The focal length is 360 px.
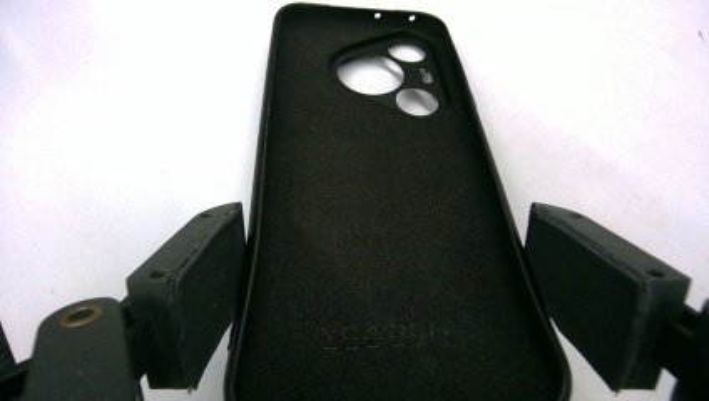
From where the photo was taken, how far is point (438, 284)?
9.5cm

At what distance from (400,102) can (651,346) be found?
11.7 cm

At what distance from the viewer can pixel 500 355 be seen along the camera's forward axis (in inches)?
3.39

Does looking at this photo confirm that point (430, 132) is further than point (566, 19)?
No

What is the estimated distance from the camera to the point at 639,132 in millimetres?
152

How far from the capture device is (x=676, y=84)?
0.542 feet

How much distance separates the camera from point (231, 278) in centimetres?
8.7

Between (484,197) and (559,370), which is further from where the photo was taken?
(484,197)

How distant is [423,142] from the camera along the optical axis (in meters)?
0.132

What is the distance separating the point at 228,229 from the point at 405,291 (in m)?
0.047

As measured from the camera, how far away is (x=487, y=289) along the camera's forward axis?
3.71 inches

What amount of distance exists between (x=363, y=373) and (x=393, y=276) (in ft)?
0.082

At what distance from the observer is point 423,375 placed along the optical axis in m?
0.084

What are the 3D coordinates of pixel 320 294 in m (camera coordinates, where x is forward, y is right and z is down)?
(0.093, -0.009, 0.024)

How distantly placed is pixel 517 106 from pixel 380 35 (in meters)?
0.070

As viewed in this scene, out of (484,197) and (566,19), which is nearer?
(484,197)

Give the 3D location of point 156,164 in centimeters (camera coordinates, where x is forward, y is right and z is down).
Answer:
(14.2, -7.7, -1.4)
